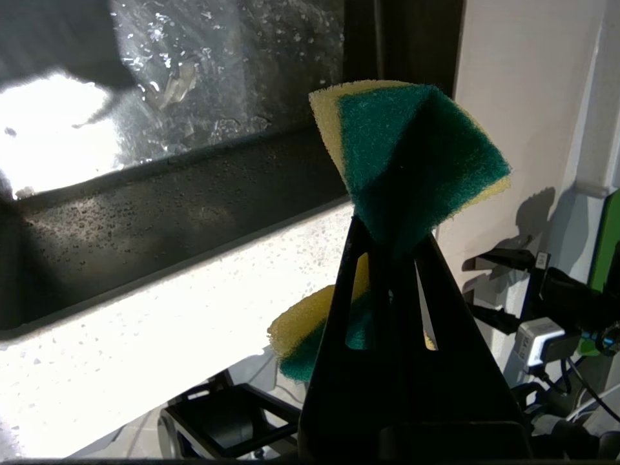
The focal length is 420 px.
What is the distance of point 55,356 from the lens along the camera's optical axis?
10.66 inches

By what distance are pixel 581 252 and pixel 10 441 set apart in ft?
2.441

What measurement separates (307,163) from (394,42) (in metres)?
0.236

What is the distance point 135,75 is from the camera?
438 millimetres

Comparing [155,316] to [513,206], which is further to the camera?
[513,206]

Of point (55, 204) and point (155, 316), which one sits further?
point (55, 204)

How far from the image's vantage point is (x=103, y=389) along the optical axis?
293 millimetres

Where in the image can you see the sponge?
(411, 155)

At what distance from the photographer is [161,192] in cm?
42.4

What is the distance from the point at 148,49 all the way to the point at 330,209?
257 millimetres

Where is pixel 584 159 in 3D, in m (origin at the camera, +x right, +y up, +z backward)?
(0.392, 0.105, -0.564)

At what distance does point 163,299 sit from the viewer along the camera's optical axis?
296 millimetres

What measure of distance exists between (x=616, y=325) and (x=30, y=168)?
0.595 m

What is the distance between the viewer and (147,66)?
0.441m

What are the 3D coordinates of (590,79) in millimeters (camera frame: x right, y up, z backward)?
(369, 202, -519)

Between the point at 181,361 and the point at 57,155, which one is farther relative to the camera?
the point at 57,155

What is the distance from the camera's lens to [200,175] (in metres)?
0.445

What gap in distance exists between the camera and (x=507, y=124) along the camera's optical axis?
450mm
